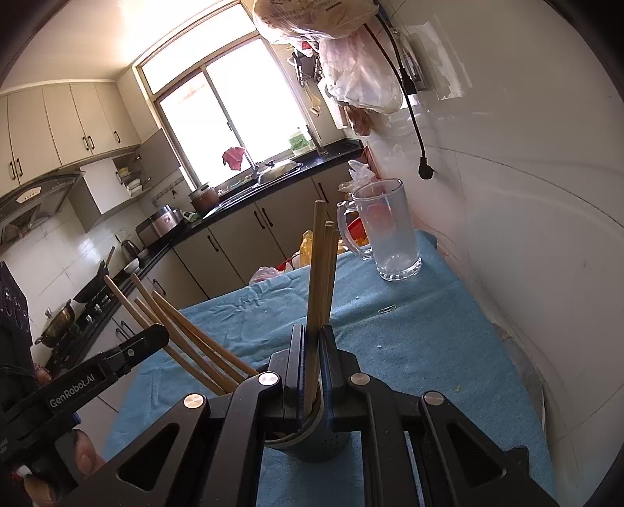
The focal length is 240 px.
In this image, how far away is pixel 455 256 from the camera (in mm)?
543

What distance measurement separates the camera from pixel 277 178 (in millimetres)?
1416

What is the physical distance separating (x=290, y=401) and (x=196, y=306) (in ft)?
1.978

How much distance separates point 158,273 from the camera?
132.3cm

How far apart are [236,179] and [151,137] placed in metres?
0.927

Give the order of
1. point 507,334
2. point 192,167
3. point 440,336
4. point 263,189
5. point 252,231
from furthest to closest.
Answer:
point 192,167 → point 252,231 → point 263,189 → point 507,334 → point 440,336

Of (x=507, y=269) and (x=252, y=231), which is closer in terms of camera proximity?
(x=507, y=269)

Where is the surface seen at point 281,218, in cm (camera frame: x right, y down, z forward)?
(-15.6, -30.6, 141.7)

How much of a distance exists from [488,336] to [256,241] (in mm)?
1414

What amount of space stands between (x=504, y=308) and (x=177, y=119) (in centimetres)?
240.8

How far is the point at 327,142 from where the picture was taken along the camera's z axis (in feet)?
5.242

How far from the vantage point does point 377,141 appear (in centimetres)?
83.2

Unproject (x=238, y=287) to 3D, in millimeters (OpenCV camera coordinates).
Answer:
(-504, 130, 1692)

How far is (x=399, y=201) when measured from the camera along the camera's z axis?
0.308 metres

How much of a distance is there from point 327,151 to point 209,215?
93.2 centimetres

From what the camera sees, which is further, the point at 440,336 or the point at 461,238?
the point at 461,238

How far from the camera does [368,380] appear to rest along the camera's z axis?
77 mm

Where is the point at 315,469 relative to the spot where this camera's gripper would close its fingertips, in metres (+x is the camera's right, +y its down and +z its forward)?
(0.007, 0.170, 0.054)

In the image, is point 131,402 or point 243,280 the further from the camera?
point 243,280

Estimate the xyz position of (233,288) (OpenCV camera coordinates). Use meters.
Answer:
(-0.544, 0.140, 1.703)

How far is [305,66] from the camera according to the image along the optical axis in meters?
0.980

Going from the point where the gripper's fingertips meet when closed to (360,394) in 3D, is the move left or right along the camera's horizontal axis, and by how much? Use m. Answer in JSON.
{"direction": "right", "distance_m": 0.017}

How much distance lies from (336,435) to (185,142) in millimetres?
2262

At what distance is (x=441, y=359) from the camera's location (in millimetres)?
229

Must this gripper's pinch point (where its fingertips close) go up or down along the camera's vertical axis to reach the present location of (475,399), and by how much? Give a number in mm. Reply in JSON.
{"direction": "down", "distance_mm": 95}

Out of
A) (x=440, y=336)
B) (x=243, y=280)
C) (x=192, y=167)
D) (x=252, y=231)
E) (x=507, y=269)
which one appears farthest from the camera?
(x=192, y=167)

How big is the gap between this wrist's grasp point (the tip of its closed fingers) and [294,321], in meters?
0.270
